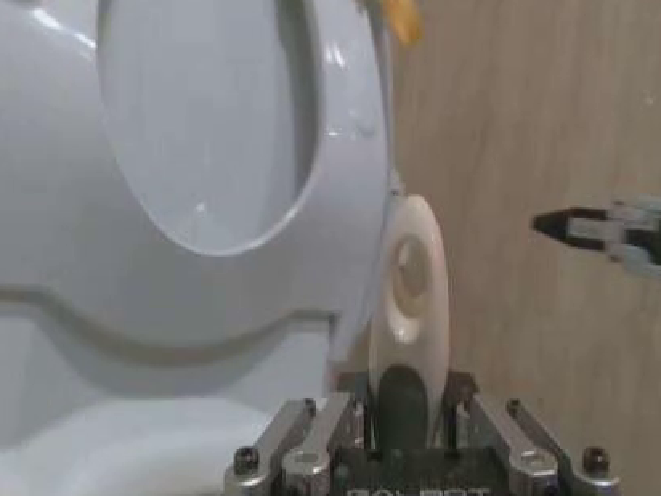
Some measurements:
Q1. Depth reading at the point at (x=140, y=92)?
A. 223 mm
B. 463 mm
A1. B

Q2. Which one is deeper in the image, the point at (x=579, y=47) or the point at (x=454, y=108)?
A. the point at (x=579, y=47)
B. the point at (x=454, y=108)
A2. B

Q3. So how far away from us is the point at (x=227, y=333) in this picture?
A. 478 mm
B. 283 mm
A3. A

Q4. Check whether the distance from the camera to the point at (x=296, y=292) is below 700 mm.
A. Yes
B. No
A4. A

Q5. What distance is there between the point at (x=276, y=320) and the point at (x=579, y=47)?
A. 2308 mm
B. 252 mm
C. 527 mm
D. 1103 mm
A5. C

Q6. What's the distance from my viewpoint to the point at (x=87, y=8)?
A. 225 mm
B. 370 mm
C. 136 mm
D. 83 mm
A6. B

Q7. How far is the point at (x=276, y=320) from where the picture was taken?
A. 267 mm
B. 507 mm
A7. B

